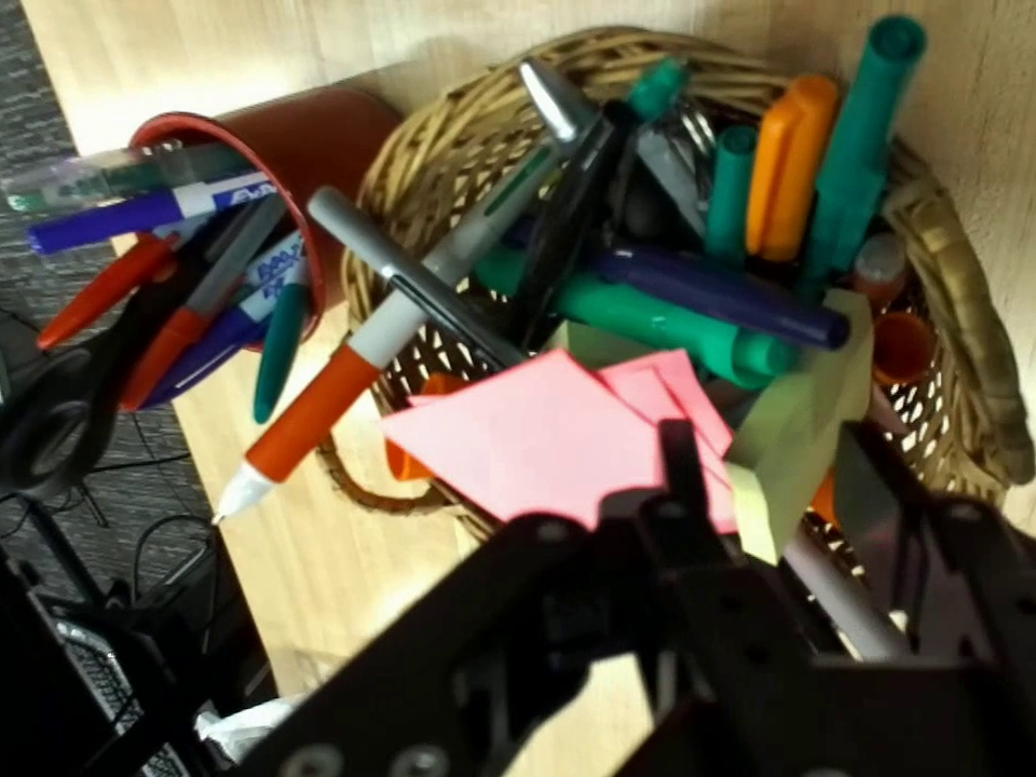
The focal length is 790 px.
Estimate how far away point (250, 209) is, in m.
0.308
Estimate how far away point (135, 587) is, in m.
2.532
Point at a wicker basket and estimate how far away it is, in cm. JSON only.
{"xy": [472, 133], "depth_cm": 19.5}
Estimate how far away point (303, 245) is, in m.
0.294
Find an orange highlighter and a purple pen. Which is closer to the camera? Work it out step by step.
Orange highlighter: pixel (798, 120), depth ≈ 13.4 cm
Purple pen: pixel (697, 287), depth ≈ 16.3 cm
Depths: 13.4 < 16.3
Closer: orange highlighter
